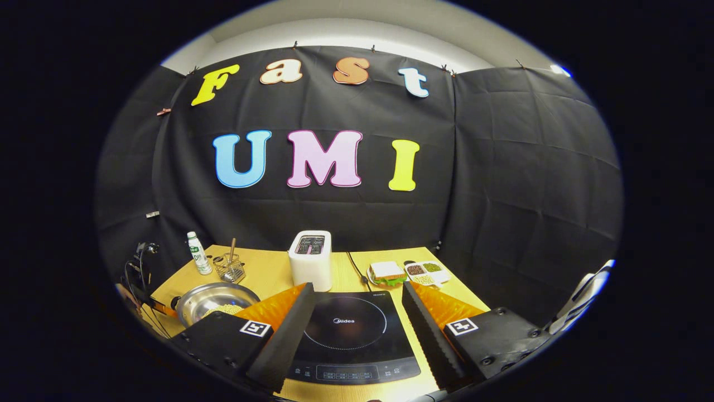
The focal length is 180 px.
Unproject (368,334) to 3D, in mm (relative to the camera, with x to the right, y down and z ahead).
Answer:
(23, 326, 300)

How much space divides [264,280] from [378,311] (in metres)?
0.436

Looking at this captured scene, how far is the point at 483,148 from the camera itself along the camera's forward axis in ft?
2.614

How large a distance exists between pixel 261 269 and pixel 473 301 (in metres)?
0.799

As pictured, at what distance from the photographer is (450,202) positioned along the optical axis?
3.370ft

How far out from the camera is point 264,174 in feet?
2.581

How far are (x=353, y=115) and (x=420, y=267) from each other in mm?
853

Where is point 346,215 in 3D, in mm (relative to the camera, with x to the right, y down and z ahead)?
(-64, 63, 923)

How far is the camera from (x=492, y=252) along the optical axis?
750 mm

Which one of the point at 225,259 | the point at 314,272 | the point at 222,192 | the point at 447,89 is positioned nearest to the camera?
the point at 314,272

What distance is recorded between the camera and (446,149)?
37.73 inches

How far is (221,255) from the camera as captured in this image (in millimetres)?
662

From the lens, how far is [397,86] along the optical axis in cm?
82.5

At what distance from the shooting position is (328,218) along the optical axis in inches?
35.72

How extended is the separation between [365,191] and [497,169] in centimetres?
74.5

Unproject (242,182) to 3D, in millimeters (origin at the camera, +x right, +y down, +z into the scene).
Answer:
(-581, -125, 766)

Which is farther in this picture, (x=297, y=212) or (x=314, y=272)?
(x=297, y=212)

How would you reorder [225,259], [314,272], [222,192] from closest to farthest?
[314,272] → [225,259] → [222,192]

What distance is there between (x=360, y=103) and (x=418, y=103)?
357 millimetres

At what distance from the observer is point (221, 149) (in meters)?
0.685

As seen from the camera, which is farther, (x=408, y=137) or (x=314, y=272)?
(x=408, y=137)

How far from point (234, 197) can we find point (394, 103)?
103.1 cm

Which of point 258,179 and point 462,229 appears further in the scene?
point 462,229
